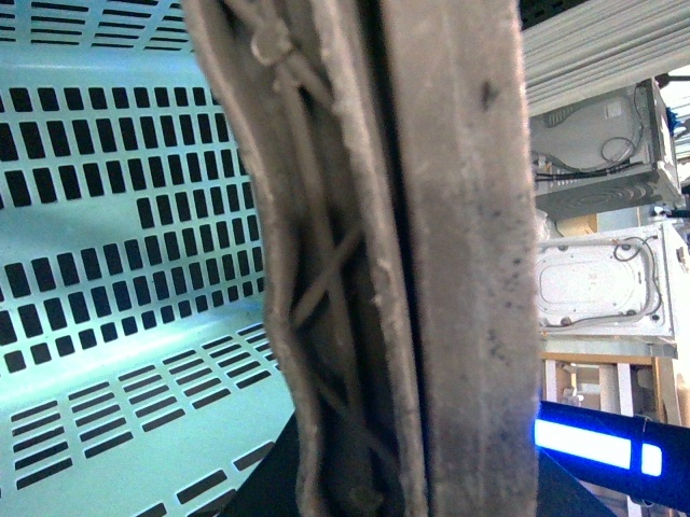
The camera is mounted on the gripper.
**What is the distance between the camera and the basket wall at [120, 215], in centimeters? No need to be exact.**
28 centimeters

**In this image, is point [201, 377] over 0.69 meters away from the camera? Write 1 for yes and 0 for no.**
0

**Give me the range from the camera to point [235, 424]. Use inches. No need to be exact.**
9 inches

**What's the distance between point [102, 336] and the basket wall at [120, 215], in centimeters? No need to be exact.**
8 centimeters

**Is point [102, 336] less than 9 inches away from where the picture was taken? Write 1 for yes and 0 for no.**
0

